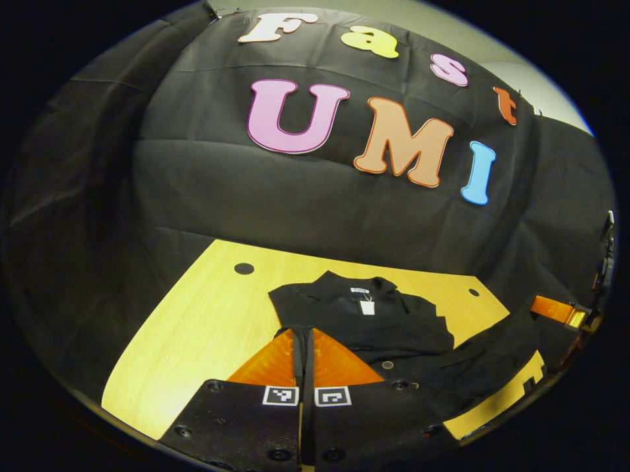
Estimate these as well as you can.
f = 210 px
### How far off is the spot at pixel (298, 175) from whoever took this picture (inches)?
Roughly 24.1 inches.

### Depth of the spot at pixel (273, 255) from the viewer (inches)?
Close to 23.7 inches.

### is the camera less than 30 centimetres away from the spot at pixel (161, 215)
no

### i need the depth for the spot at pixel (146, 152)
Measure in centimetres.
50.7 centimetres from the camera.

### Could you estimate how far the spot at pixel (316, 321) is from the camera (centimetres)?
It's 35.8 centimetres away.

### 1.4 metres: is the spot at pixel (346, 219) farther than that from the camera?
no

